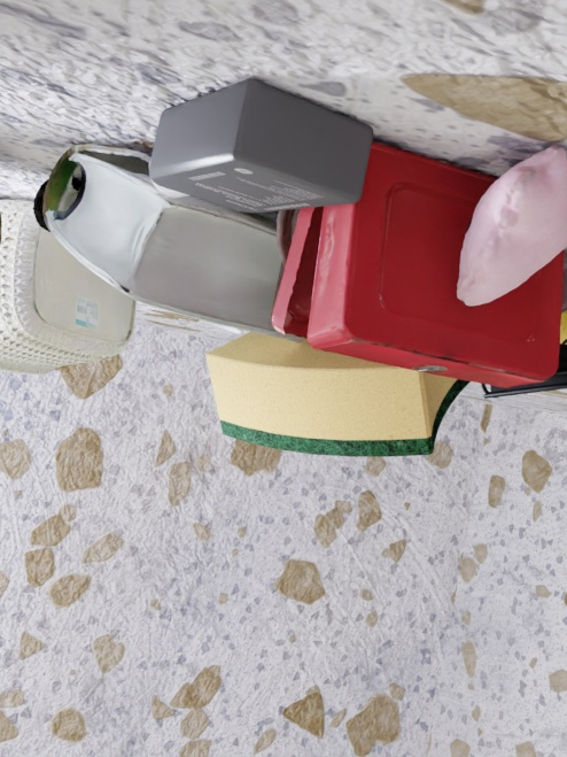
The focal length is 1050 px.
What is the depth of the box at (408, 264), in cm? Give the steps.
Edges: (292, 236), (561, 299)
Actual size ≈ 17.3 cm
Size in pixels = √((561 - 292)² + (299 - 236)²) = 276 px
Depth = focal length · actual size / size in pixels = 1050 · 17.3 / 276 = 65.8 cm
